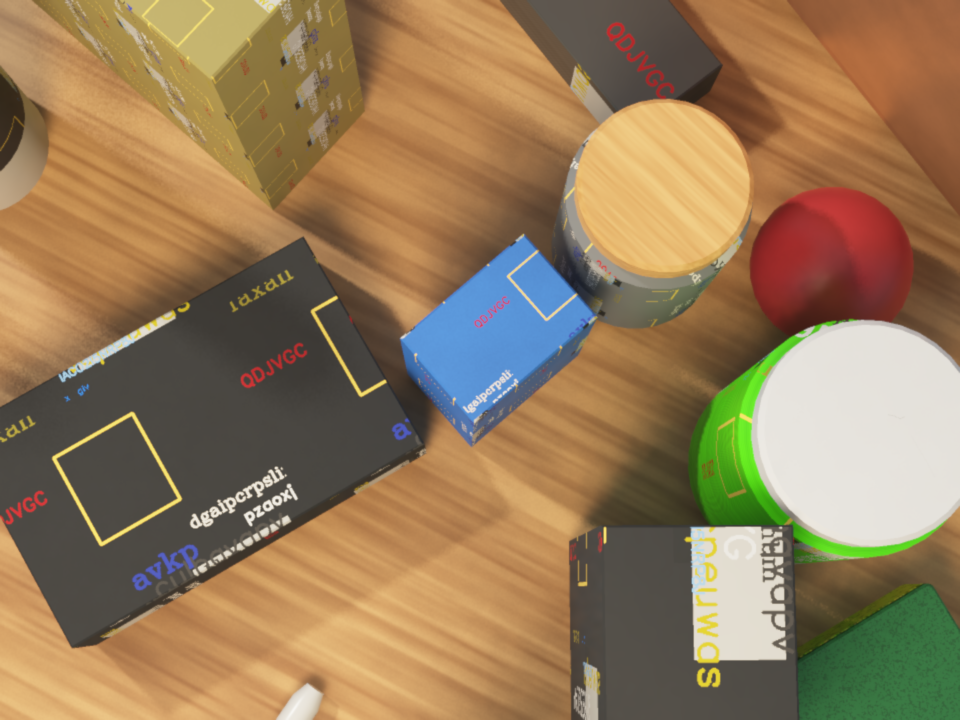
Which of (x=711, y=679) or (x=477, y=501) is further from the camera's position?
(x=477, y=501)

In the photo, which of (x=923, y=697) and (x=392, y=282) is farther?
(x=392, y=282)

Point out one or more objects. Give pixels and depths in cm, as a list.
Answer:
- box [497,340]: 59.5 cm

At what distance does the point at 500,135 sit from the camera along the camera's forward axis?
708 millimetres

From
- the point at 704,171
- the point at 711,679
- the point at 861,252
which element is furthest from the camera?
the point at 861,252

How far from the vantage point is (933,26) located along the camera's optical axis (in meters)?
0.56

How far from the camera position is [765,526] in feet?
1.74

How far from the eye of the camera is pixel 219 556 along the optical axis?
0.64 metres

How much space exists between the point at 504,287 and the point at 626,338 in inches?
4.46

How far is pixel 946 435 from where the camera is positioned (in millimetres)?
542

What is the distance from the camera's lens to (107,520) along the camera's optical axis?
2.086 feet

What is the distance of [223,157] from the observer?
67.3 cm

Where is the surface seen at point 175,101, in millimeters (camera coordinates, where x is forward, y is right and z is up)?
(636, -121, 103)

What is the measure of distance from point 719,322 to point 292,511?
0.20 meters

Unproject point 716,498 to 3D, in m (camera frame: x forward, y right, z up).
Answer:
(0.630, 0.093, -0.054)

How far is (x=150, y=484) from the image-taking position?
2.094ft

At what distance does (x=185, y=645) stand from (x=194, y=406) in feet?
0.35

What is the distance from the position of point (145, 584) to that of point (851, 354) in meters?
0.29
